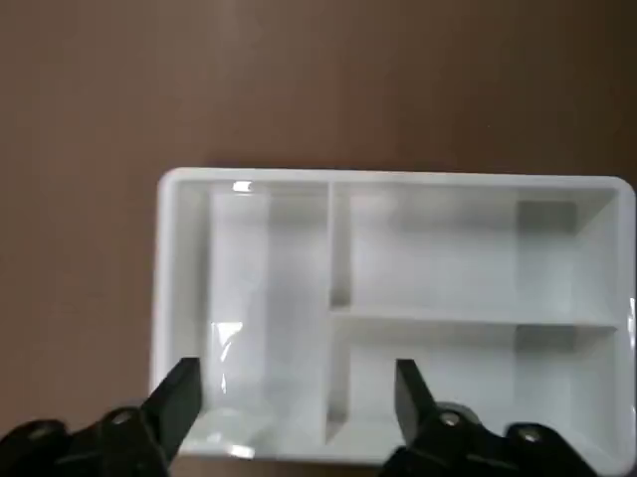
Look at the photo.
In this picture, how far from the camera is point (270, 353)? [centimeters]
~22 centimeters
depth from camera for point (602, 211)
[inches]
~8 inches
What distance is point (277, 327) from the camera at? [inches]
~9 inches
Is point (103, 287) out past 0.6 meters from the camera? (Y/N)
N
